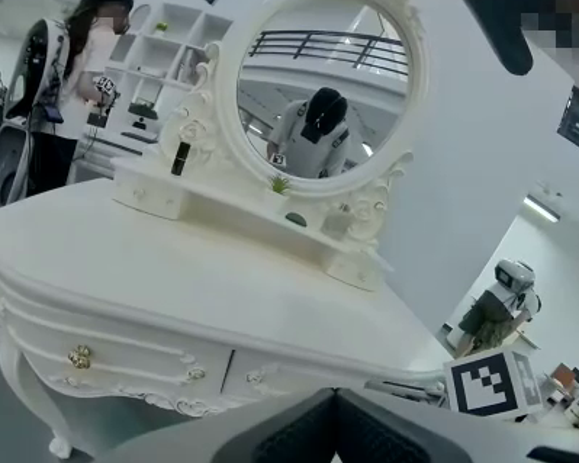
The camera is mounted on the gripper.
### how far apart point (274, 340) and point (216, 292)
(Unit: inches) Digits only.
4.7

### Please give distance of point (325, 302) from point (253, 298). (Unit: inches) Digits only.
6.2

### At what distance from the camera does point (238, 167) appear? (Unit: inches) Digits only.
22.8

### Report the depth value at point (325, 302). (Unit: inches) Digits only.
16.8

